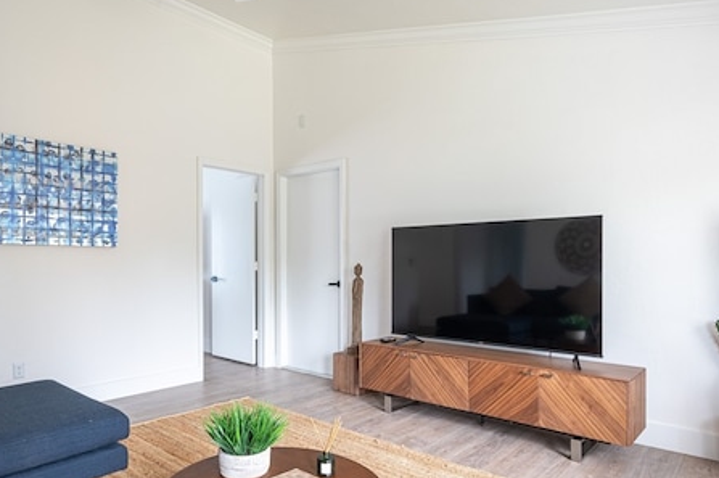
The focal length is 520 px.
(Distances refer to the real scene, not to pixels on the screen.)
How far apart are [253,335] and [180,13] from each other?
3154 millimetres

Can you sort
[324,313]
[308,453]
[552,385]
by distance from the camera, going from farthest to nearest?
[324,313] → [552,385] → [308,453]

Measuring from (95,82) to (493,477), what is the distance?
12.7 ft

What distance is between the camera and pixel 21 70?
138 inches

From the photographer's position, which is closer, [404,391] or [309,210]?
[404,391]

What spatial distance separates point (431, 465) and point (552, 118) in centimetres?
248

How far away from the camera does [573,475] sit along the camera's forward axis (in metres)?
2.81

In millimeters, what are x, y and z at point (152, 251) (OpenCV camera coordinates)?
(-1783, 113, 4281)

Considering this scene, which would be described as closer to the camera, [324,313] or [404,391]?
[404,391]

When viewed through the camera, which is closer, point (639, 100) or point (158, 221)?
point (639, 100)

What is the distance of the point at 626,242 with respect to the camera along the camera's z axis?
349 centimetres

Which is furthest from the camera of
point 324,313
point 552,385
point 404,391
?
point 324,313

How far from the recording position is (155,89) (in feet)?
14.2

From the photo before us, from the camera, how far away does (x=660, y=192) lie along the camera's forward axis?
11.1ft

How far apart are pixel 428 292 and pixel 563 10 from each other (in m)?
2.13

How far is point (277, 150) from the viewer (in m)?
5.35

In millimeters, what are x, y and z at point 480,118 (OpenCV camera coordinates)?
(901, -908, 4092)

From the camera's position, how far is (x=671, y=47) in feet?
11.3

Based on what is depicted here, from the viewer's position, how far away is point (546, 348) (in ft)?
11.1

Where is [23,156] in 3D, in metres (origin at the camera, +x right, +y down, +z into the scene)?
(-2.36, -0.57, 3.46)

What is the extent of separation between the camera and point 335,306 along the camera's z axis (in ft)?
16.2

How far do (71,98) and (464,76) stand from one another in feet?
9.84

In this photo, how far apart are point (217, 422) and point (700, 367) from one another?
9.66 ft
